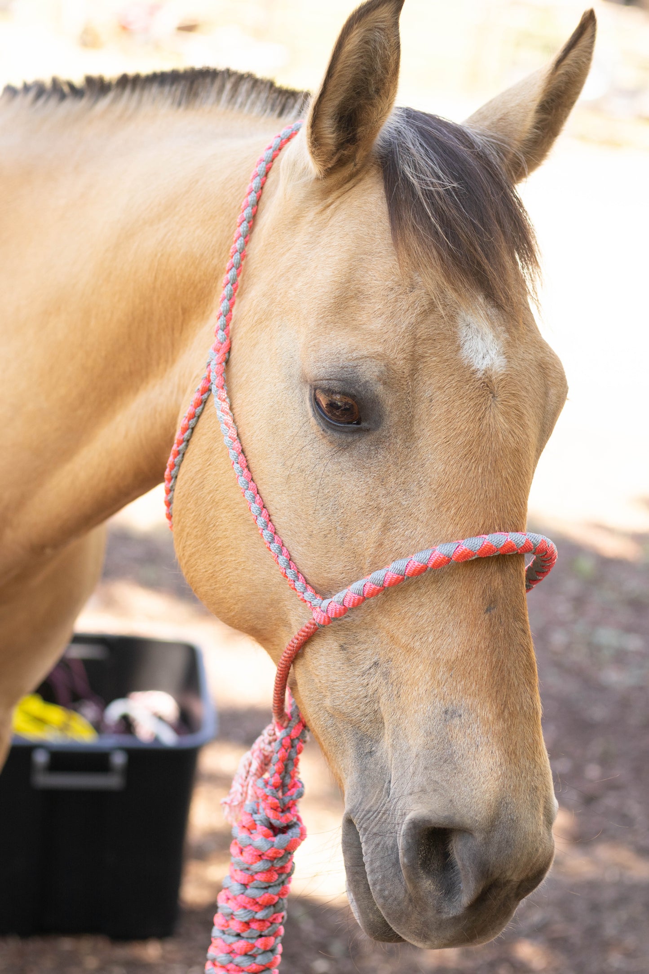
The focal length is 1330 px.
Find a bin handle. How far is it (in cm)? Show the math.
Location: (79, 776)
Edge pixels: (31, 773), (125, 775)
Size in pixels = √((125 − 31)² + (775 − 773)²) = 94 px
Actual size ≈ 14.0 cm
Distance from the camera = focal length × actual size / size in pixels = 1330 × 14.0 / 94 = 198.1 cm
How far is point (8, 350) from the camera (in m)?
1.40
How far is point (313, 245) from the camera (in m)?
1.21
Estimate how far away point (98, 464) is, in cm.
138.2
